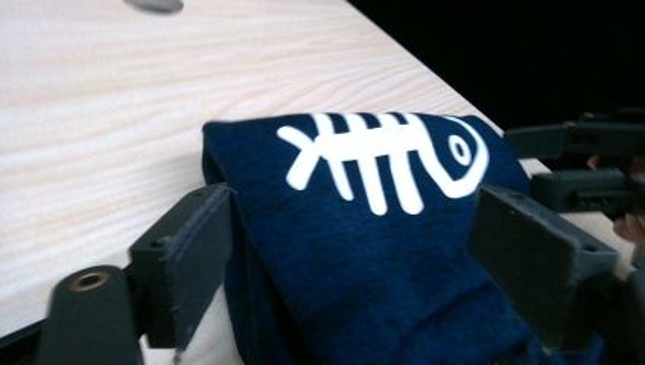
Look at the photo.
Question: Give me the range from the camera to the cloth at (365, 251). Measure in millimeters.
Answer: 146

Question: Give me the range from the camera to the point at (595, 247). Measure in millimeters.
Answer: 64

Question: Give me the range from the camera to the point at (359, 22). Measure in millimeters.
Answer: 409

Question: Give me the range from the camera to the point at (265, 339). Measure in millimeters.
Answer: 122

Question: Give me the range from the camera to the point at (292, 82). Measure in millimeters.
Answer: 283

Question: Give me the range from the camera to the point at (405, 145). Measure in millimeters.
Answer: 187

